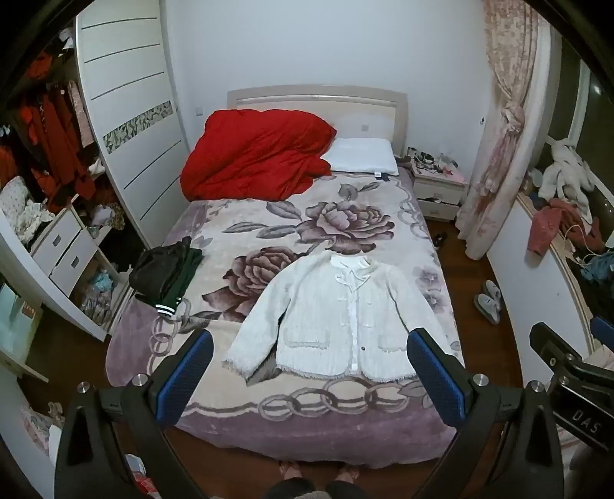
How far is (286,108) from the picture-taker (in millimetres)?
1545

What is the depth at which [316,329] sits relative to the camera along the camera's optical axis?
76.4 cm

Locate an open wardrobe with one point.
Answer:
(58, 192)

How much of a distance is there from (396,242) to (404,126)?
1155 millimetres

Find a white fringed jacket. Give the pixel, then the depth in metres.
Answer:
[338,319], 0.797 metres

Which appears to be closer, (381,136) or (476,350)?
(476,350)

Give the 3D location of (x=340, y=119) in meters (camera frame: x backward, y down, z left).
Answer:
(-1.581, -1.080, -0.229)

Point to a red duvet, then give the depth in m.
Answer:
[253, 154], 1.274 m

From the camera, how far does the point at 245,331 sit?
0.75 meters

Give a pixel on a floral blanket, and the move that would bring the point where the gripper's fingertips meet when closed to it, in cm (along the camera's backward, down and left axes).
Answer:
[292,230], offset (-100.8, -17.3, 9.0)

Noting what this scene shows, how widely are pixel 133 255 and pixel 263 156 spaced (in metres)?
1.26

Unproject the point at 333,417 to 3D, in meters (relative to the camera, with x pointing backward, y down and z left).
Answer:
(-0.583, 0.472, -0.068)

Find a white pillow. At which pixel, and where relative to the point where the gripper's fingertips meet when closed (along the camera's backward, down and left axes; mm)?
(363, 156), offset (-1410, -776, -378)

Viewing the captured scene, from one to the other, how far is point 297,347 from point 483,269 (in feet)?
5.48

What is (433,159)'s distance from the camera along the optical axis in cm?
170.0

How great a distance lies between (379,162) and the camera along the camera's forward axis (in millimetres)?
1517

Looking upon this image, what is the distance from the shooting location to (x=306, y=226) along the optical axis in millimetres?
1166

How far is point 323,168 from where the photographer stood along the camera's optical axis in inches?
56.87

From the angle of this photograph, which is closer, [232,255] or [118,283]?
[232,255]

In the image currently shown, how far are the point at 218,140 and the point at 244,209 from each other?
1.597ft

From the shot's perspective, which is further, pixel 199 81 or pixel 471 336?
pixel 199 81

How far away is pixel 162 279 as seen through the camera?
82.4 centimetres
